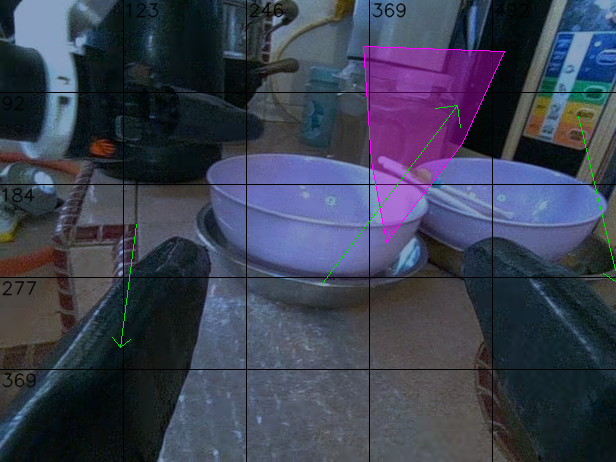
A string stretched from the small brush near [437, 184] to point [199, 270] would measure 11 in.
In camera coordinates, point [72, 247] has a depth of 12 in.
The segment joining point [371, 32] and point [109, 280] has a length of 14 in.
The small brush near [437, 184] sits 13 in from the camera.
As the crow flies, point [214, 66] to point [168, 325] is 16 in.
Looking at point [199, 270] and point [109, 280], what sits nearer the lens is point [199, 270].
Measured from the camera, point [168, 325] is 3 in away.
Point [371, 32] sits 17 in from the camera.
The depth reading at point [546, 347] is 3 in.
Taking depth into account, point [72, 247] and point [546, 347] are 13 in apart.
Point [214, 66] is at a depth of 16 in.
